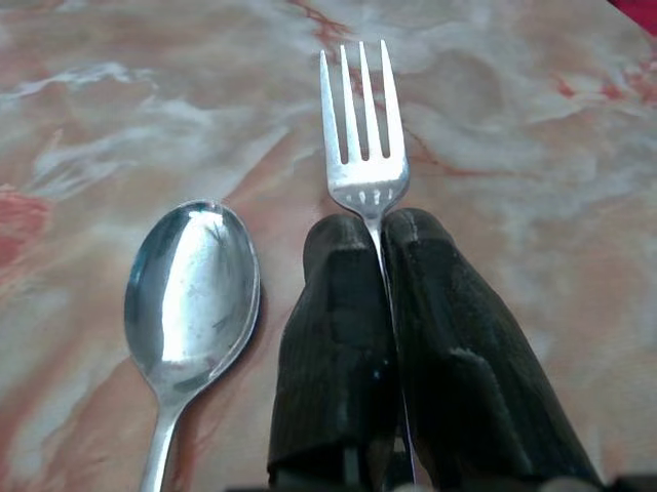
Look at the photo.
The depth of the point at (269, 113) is 20.6cm.
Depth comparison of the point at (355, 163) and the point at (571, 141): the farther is the point at (571, 141).
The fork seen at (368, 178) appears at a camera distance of 12.7cm.
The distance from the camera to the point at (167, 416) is 11.0cm.
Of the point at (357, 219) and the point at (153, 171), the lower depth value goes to the point at (357, 219).
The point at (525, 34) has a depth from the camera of 26.2cm.
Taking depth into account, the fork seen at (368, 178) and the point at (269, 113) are 10.0cm apart.
